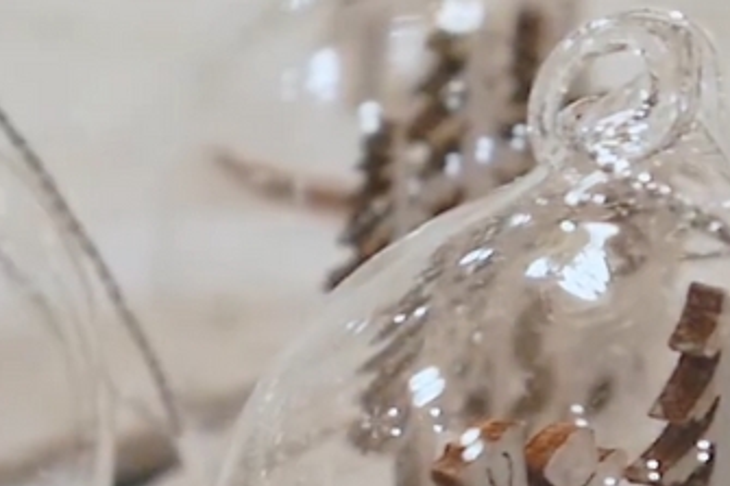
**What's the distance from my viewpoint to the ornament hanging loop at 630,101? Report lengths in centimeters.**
29.2 centimeters.

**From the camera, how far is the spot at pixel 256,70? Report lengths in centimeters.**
42.3 centimeters.

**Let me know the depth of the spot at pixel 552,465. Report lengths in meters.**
0.281 meters.

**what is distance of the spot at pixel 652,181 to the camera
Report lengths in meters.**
0.291 meters.

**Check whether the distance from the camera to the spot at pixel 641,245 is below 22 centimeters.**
No.

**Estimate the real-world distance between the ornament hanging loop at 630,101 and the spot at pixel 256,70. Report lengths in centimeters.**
13.9 centimeters.

